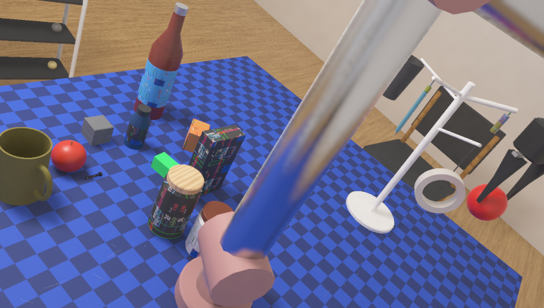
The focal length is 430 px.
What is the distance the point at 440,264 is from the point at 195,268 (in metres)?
0.717

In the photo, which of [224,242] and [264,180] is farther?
[224,242]

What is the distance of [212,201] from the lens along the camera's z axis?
32.48 inches

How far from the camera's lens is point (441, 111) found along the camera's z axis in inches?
93.52

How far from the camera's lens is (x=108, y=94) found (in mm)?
1126

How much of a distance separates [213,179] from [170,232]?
0.585 ft

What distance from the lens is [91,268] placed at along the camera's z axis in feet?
2.416

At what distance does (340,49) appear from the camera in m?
0.506

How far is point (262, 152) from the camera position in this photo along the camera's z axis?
4.008 ft

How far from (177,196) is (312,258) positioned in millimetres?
370

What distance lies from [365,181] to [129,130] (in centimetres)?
72.3

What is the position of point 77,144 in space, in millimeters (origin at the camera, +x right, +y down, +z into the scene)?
(-385, -18, 861)

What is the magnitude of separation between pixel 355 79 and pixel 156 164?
0.604 metres

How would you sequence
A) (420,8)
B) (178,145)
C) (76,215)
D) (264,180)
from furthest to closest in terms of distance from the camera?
1. (178,145)
2. (76,215)
3. (264,180)
4. (420,8)

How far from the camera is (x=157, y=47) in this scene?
101.2cm

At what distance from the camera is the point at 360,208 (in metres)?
1.191

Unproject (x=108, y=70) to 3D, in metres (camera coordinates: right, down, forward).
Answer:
(-1.004, -0.515, 2.666)

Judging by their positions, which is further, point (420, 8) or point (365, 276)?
point (365, 276)

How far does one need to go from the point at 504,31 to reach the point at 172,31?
704 millimetres

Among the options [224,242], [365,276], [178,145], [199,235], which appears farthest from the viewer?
[178,145]

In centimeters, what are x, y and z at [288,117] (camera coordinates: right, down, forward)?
(5.5, -12.3, 144.7)

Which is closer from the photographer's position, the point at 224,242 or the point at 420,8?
the point at 420,8

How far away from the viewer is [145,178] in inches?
37.47
